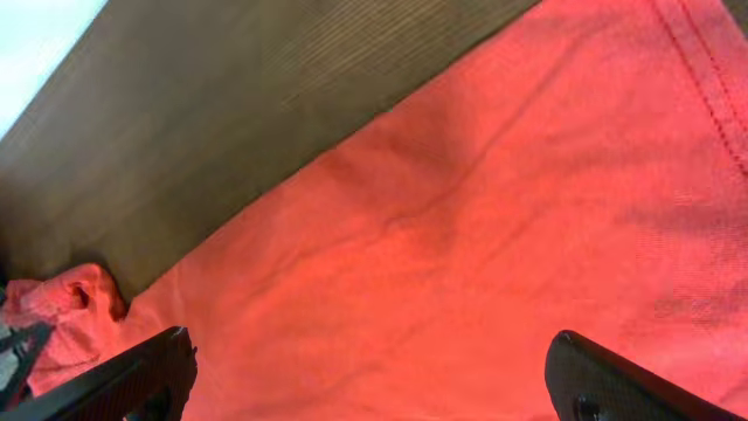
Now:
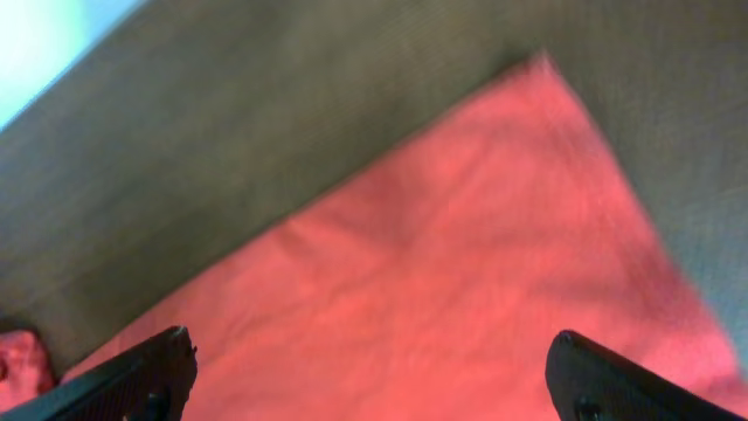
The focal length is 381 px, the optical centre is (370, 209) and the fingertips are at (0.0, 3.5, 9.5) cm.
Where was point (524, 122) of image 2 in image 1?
[620, 10]
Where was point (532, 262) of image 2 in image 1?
[620, 184]
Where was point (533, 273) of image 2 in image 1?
[621, 197]
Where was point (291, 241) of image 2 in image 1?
[342, 169]
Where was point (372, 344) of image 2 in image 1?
[427, 276]
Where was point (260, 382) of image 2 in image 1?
[308, 314]
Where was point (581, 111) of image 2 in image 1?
out of view
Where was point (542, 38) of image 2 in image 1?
out of view
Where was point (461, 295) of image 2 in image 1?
[530, 224]
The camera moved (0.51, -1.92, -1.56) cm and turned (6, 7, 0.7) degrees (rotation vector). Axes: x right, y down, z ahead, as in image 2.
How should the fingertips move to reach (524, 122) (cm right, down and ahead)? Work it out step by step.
In image 1: (620, 10)
Lens distortion: small
Corrected for the turn = (620, 10) rotated by (-6, -7, -0.7) degrees = (547, 67)
Disparity in y = 67 - 122 = -55 px
Pixels from centre = 67 - 209 = -142 px
Depth = (focal length × move down - pixels from centre × move ahead) / disparity = (381 × (-1.92) - (-142) × (-1.56)) / (-55) = (-731.52 - 221.52) / (-55) = -953.04 / (-55) = 17.3 cm
Right of the camera = (x - centre x) × depth / focal length = (524 - 370) × 17.3 / 381 = 7.0 cm
Down from the camera = (y - centre y) × depth / focal length = (122 - 209) × 17.3 / 381 = -4.0 cm
Offset = (right, down, depth) - fingertips = (7.0, -4.0, 17.3) - (0.0, 3.5, 9.5) = (7.0, -7.5, 7.8) cm
Would the fingertips close on that exact spot? no
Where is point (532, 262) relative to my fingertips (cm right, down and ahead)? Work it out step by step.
In image 1: (620, 184)
Lens distortion: small
Corrected for the turn = (620, 184) rotated by (-6, -7, -0.7) degrees = (558, 222)
Disparity in y = 222 - 262 = -40 px
Pixels from centre = 222 - 209 = 13 px
Depth = (focal length × move down - pixels from centre × move ahead) / disparity = (381 × (-1.92) - 13 × (-1.56)) / (-40) = (-731.52 - (-20.28)) / (-40) = -711.24 / (-40) = 17.8 cm
Right of the camera = (x - centre x) × depth / focal length = (532 - 370) × 17.8 / 381 = 7.6 cm
Down from the camera = (y - centre y) × depth / focal length = (262 - 209) × 17.8 / 381 = 2.5 cm
Offset = (right, down, depth) - fingertips = (7.6, 2.5, 17.8) - (0.0, 3.5, 9.5) = (7.6, -1.0, 8.3) cm
Would the fingertips close on that exact spot? no
